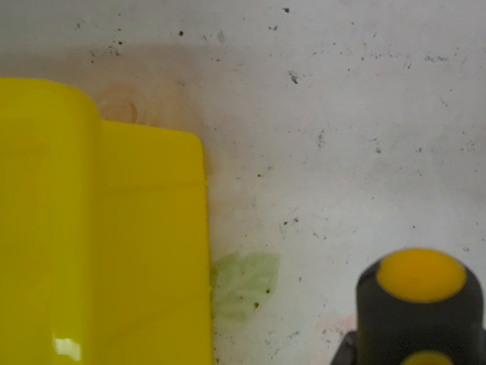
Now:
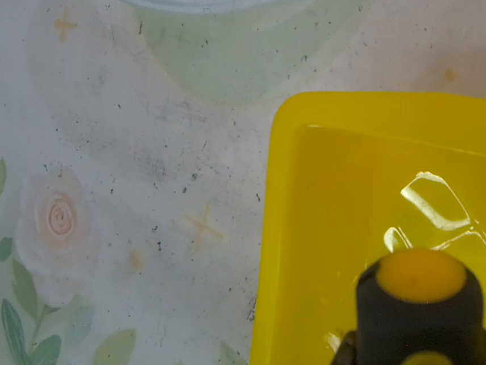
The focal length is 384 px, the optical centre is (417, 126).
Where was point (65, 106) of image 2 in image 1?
out of view
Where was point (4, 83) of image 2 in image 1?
out of view
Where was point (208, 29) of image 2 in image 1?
out of view
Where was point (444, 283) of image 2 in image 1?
moved
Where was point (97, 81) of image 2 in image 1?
out of view
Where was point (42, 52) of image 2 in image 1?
out of view
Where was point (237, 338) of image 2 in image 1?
out of view
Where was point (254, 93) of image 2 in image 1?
out of view
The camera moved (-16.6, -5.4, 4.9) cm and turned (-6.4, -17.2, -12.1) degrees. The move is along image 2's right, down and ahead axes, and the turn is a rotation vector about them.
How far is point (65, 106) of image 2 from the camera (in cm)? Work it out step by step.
Same point in image 1: out of view, so can't triangulate
Depth by eye ≈ 26.9 cm
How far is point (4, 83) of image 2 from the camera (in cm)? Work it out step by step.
Same point in image 1: out of view, so can't triangulate
Depth by eye ≈ 29.1 cm
